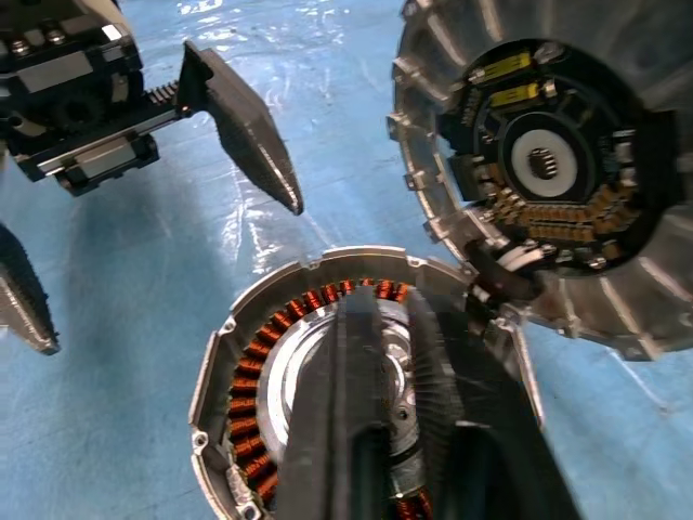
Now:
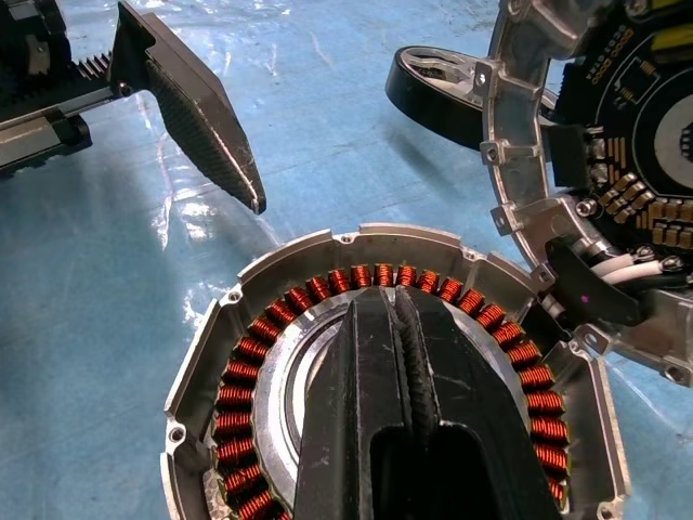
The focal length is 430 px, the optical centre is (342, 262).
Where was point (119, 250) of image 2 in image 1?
[203, 247]
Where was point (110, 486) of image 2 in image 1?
hidden
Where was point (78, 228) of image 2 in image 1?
[171, 229]
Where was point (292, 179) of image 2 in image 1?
[341, 190]
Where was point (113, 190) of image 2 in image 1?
[196, 198]
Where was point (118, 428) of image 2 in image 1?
hidden
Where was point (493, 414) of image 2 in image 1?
on the gripper
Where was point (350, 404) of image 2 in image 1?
on the gripper
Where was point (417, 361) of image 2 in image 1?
on the gripper
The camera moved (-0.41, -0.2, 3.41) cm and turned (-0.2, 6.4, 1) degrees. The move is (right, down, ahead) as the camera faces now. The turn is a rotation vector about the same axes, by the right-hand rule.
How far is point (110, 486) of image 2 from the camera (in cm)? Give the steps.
Match in image 1: hidden, so can't triangulate
Depth by eye ≈ 11.1 cm
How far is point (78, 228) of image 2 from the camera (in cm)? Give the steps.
Match in image 1: (171, 229)
Lens distortion: small
Without the rotation = (171, 229) rotated by (0.2, -6.4, -1) degrees = (112, 229)
Shift in x = 112 − 78 = 34 px
Pixels from centre = 112 − 342 = -230 px
Depth = (focal length × move right − pixels from centre × move ahead) / shift = (430 × (-0.41) − (-230) × 3.41) / 34 = (-176.3 − (-784.3)) / 34 = 608 / 34 = 17.9 cm
